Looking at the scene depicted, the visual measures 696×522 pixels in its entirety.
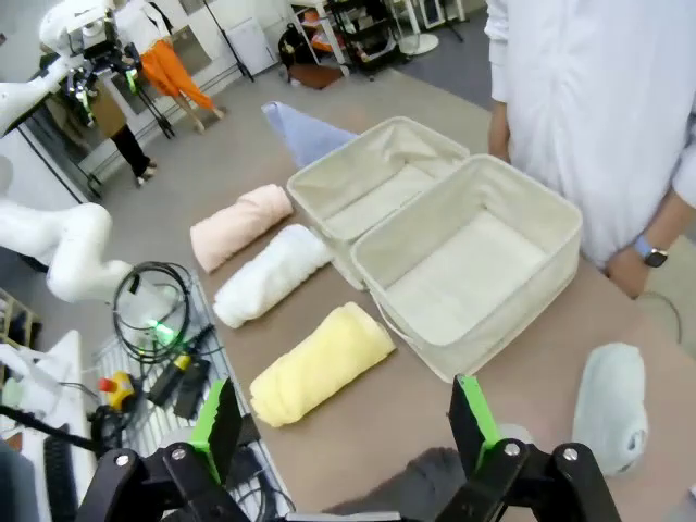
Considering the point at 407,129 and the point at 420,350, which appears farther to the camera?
the point at 407,129

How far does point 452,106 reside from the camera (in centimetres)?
237.5

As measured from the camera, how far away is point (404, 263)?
0.662 metres

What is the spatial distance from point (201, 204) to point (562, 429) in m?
0.994

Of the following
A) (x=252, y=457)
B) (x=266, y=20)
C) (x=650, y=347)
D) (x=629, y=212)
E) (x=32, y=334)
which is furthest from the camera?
(x=266, y=20)

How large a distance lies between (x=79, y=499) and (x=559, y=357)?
1099mm

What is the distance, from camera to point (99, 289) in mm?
778

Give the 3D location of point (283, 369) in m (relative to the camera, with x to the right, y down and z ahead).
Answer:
(-0.095, 0.145, 0.565)

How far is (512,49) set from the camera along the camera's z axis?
534mm

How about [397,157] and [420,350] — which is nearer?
[420,350]

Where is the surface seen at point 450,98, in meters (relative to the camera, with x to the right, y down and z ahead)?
(0.688, -1.153, 2.427)

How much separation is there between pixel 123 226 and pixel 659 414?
3560 mm

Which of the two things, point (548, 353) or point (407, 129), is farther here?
point (407, 129)

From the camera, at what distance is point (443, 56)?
2.808m

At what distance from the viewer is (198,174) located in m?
2.974

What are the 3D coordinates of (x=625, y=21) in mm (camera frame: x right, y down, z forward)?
(352, -316, 337)

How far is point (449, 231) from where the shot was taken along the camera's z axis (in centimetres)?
67.6

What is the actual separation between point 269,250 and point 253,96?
3.344 meters

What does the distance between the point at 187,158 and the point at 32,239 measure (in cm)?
281.3

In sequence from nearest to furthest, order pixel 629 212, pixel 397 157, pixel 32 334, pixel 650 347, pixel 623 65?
pixel 623 65 → pixel 650 347 → pixel 629 212 → pixel 397 157 → pixel 32 334

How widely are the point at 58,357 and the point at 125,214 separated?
247.2cm

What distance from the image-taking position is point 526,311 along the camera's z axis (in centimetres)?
51.2

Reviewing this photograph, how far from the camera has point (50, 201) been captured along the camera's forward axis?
295.4 cm
